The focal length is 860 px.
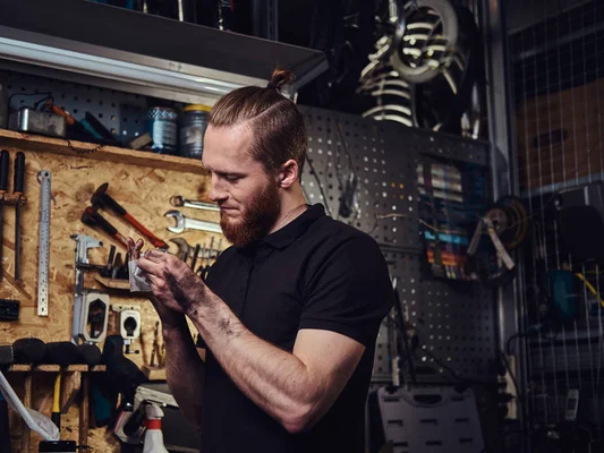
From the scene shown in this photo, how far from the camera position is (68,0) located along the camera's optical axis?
8.25 feet

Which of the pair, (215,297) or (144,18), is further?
(144,18)

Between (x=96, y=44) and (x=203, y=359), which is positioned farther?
(x=96, y=44)

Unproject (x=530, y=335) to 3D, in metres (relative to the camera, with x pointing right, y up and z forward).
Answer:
(1.01, -0.48, 3.78)

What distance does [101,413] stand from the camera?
286 cm

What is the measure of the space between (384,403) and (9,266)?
1491mm

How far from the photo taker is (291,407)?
1.43 metres

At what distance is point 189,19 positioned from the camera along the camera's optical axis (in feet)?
9.96

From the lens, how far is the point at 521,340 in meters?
3.85

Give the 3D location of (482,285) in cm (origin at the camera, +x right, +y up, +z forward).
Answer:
(83, -27, 395)

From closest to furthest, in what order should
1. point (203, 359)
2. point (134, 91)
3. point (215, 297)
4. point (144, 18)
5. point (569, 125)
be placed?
1. point (215, 297)
2. point (203, 359)
3. point (144, 18)
4. point (134, 91)
5. point (569, 125)

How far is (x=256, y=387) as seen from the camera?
145cm

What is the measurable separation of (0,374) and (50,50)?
105 cm

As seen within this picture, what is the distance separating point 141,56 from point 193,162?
1.42 feet

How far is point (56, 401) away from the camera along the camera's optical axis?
2730 millimetres

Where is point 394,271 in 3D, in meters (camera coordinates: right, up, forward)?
(0.40, -0.19, 3.67)

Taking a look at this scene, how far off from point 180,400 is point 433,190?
2317 millimetres

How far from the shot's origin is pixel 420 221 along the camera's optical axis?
379cm

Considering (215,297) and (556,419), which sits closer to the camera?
(215,297)

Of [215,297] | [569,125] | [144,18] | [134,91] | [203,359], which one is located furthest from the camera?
[569,125]

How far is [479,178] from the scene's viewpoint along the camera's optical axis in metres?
4.08

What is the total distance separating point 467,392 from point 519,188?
1.04 metres

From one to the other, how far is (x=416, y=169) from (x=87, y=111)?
1500 mm
